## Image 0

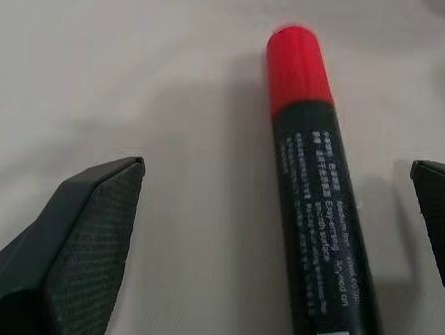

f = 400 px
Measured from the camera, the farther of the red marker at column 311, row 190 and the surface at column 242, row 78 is the surface at column 242, row 78.
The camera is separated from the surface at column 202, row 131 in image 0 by 5.0 inches.
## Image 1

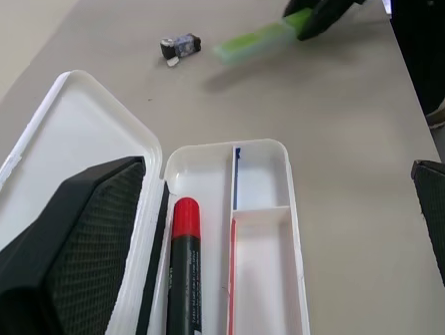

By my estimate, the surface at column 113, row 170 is 3.5 inches from the camera.
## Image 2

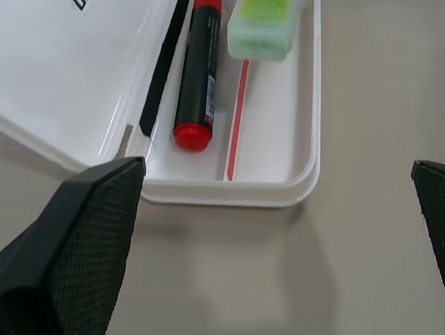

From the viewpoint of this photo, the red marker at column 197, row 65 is 8.3 inches away.
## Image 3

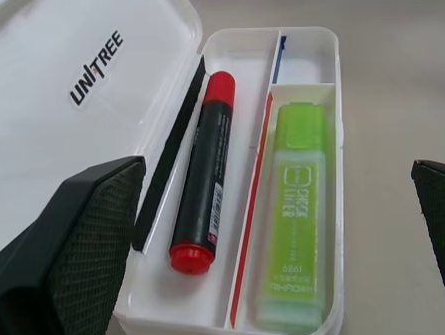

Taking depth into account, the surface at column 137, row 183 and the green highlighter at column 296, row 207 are 3.6 inches apart.
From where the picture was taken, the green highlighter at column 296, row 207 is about 6.8 inches away.
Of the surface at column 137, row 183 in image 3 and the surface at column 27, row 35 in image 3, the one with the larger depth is the surface at column 27, row 35 in image 3.
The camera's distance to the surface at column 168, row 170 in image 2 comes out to 7.8 inches.
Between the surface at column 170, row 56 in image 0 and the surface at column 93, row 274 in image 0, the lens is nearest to the surface at column 93, row 274 in image 0.
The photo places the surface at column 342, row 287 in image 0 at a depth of 3.3 inches.
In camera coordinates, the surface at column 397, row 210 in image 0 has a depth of 4.1 inches.
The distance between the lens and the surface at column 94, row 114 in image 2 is 7.1 inches.
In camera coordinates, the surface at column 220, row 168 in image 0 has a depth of 4.7 inches.
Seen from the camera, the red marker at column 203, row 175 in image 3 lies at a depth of 7.4 inches.
